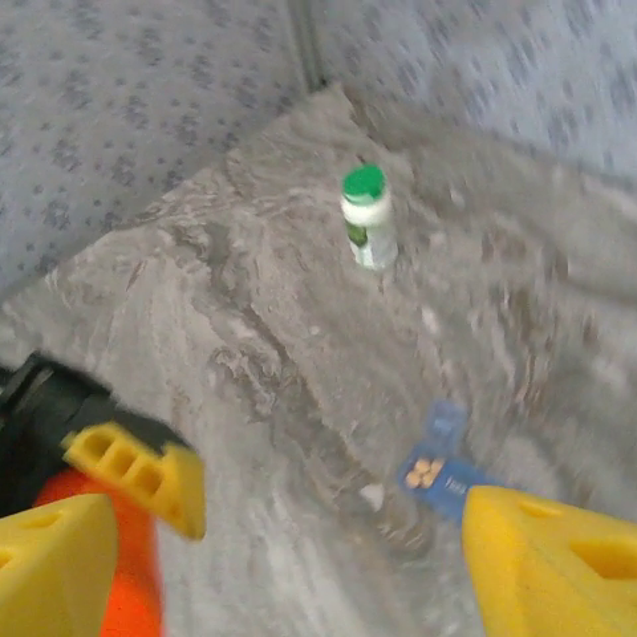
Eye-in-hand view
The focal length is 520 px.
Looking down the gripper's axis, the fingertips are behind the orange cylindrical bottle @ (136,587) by 5.9 centimeters.
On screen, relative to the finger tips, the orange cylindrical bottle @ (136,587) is lower.
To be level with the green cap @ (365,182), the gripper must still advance 42.8 centimeters.
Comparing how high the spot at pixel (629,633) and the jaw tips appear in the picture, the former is lower.
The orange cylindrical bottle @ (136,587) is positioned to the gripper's left.
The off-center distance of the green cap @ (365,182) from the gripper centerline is 7.8 centimeters right.
